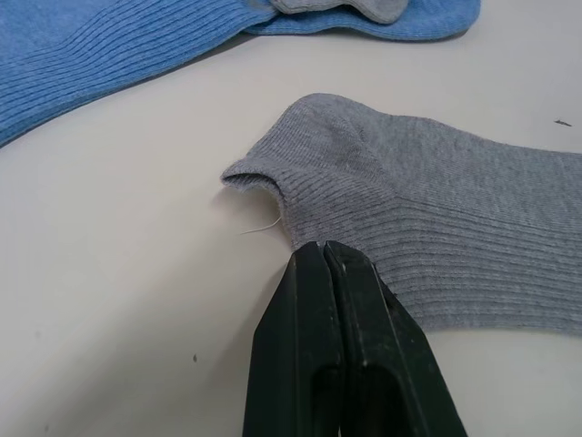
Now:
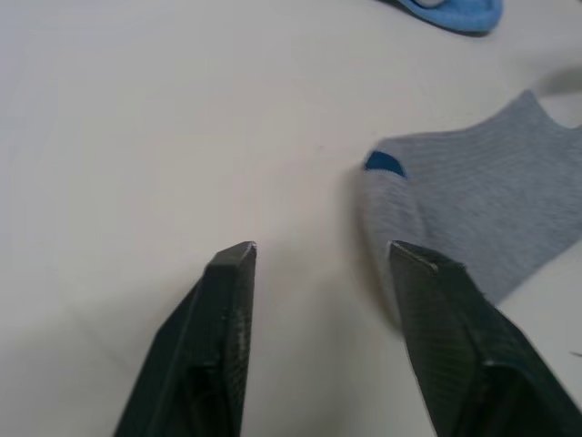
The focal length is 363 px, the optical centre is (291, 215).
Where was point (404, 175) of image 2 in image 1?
moved
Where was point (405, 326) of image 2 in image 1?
on the gripper
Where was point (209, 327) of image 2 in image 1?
on the gripper
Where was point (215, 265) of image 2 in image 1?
on the gripper
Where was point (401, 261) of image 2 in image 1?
on the gripper
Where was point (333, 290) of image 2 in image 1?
out of view
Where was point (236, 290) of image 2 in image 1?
on the gripper
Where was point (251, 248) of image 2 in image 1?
on the gripper
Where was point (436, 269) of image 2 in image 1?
on the gripper
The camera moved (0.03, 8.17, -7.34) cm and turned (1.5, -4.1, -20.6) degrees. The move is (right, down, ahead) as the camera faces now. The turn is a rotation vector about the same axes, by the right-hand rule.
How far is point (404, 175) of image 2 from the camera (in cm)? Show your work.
Match in image 1: it moved, so can't triangulate
Estimated depth ≈ 13.5 cm
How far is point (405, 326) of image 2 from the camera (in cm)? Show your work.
Match in image 1: it moves with the camera, so can't triangulate
Estimated depth ≈ 8.5 cm
